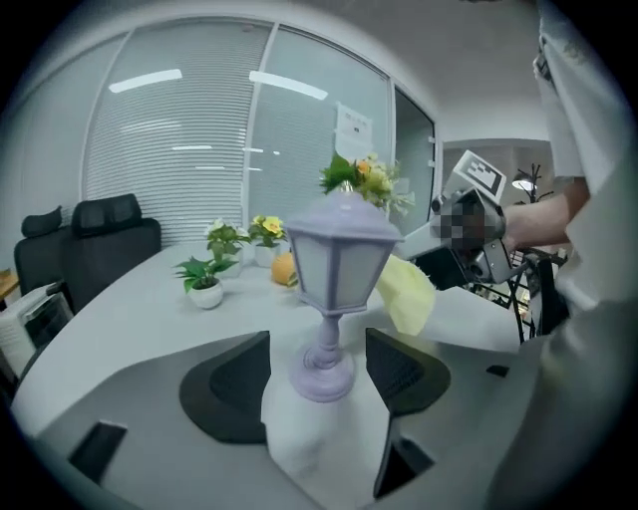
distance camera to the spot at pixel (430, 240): 0.14 m
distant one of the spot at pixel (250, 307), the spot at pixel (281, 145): the spot at pixel (281, 145)
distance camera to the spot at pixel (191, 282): 0.19 m
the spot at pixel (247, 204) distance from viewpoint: 0.75 m
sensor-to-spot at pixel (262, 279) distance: 0.37 m
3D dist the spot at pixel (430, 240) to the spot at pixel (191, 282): 0.32 m
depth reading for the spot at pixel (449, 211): 0.13 m
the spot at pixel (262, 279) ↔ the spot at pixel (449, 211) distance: 0.39 m
